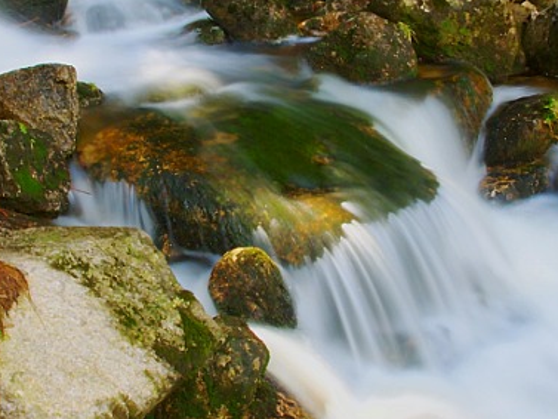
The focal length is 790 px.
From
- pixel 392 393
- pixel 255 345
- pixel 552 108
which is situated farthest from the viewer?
pixel 552 108

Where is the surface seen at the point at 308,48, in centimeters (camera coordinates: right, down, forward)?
(29, -160, 775)

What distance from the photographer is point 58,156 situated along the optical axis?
16.9ft

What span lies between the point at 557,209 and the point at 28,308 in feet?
15.6

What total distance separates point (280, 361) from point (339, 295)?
779 millimetres

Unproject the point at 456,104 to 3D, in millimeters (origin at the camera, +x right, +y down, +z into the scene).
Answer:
(1639, -976, 7298)

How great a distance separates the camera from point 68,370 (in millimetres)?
3225

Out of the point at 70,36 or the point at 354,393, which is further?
the point at 70,36

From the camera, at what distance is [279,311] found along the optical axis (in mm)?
4809

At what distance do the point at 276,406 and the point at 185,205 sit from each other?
1.62m

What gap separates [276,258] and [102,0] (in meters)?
4.81

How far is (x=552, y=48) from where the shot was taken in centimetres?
809

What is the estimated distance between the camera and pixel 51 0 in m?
8.00

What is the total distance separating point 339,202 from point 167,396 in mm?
2353

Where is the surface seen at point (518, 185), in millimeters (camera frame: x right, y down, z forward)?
(2024, -208, 6754)

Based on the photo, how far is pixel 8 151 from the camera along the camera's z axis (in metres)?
4.74

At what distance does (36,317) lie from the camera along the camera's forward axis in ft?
10.9

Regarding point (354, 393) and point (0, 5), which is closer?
point (354, 393)

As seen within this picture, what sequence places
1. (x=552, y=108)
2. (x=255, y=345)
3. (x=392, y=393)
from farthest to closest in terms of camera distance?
(x=552, y=108)
(x=392, y=393)
(x=255, y=345)

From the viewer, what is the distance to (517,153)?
7060mm

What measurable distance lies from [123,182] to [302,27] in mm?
3857

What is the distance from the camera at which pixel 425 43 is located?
26.5 ft
